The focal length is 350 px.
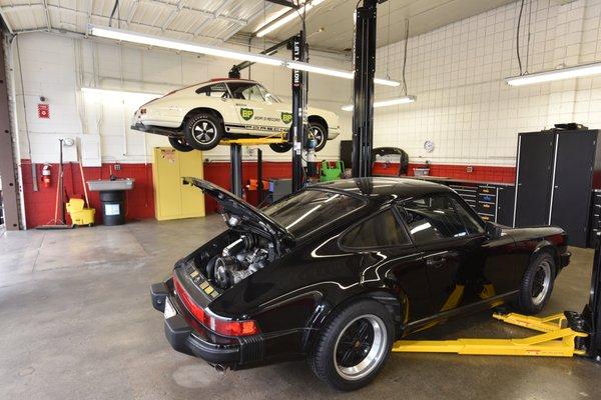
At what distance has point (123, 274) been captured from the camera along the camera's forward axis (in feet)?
14.5

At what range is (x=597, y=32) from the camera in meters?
6.17

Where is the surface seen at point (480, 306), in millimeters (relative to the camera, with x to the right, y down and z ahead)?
(1390, 824, 2738)

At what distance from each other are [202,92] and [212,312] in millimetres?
4735

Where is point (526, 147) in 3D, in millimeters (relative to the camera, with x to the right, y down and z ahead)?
(4159, -968, 6523)

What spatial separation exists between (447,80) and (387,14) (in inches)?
88.6

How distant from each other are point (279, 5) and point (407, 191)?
550 centimetres

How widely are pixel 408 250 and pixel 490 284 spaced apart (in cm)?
99

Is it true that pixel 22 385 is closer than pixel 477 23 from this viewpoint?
Yes

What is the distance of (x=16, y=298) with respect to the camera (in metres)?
3.65

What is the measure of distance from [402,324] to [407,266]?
39 cm

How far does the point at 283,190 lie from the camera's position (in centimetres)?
820

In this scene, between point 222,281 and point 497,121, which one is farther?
point 497,121

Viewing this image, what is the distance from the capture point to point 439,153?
917 cm

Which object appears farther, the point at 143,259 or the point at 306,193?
the point at 143,259

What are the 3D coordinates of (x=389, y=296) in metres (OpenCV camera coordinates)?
(0.54, 0.59, 2.16)

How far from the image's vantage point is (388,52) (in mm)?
10492

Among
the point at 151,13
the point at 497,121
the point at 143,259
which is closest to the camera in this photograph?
the point at 143,259

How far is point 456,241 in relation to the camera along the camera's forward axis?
255 cm

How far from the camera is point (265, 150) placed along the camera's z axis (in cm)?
1015

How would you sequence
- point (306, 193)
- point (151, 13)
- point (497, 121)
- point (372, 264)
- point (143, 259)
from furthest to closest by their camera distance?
point (497, 121)
point (151, 13)
point (143, 259)
point (306, 193)
point (372, 264)

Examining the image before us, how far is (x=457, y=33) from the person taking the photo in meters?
8.60

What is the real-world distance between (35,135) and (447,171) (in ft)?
30.6
